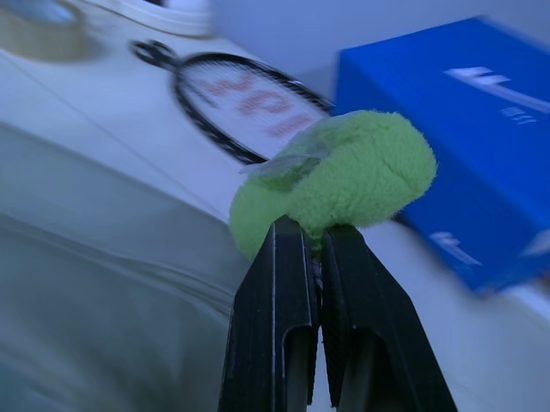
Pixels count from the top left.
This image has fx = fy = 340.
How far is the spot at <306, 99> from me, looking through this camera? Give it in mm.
565 millimeters
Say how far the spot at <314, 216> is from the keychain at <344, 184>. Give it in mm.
11 millimeters
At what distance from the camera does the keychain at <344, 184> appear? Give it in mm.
84 millimeters
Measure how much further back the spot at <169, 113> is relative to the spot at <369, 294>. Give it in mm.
354 millimeters
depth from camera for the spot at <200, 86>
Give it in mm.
481 millimeters
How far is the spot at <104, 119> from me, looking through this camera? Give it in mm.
372 millimeters
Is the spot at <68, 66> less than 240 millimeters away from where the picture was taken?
no
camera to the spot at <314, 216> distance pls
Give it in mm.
83 millimeters
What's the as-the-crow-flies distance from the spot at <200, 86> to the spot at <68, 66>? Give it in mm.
164 millimeters
